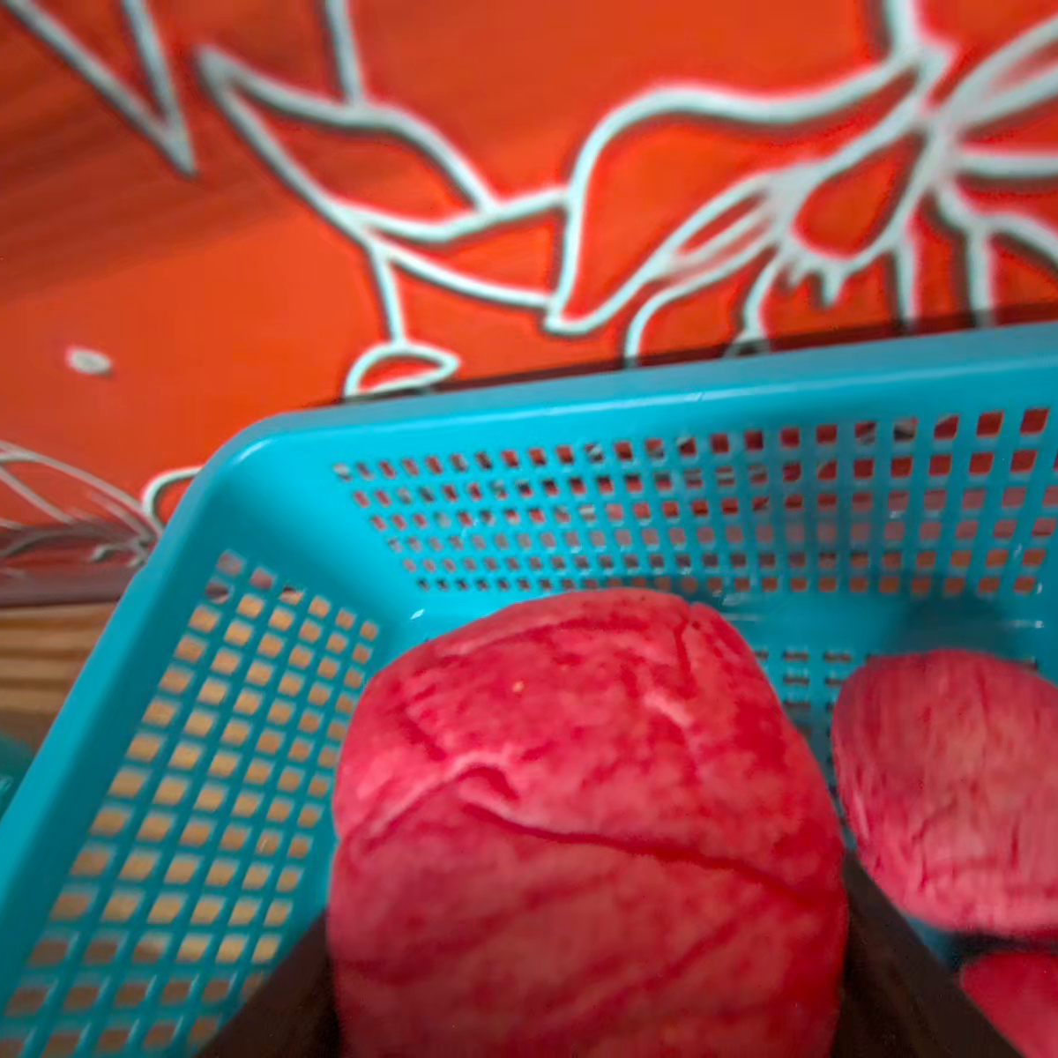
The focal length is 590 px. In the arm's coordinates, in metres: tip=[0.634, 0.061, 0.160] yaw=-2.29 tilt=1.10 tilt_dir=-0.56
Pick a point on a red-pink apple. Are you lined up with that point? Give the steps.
Red-pink apple: pixel (587, 823)
Spot straight below the gripper: (613, 853)
Offset right in the image ≈ 0.009 m (measured parallel to the ground, though from here the point appears left of the landing spot)
Offset up in the image ≈ -0.003 m
Image right, in the arm's axes = (cos(yaw), sin(yaw)) = (cos(-2.29), sin(-2.29)) = (-0.659, -0.752)
Image up, in the arm's axes = (-sin(yaw), cos(yaw)) = (0.752, -0.659)
Move = offset right * image right + offset up * image up = 0.009 * (-0.659, -0.752) + (-0.003) * (0.752, -0.659) = (-0.008, -0.005) m
New position = tip + move = (0.634, 0.061) + (-0.008, -0.005) = (0.626, 0.056) m
Distance to move = sqrt((-0.008)^2 + (-0.005)^2) = 0.009 m
Lined up (within 0.02 m)? 0.009 < 0.02, so yes
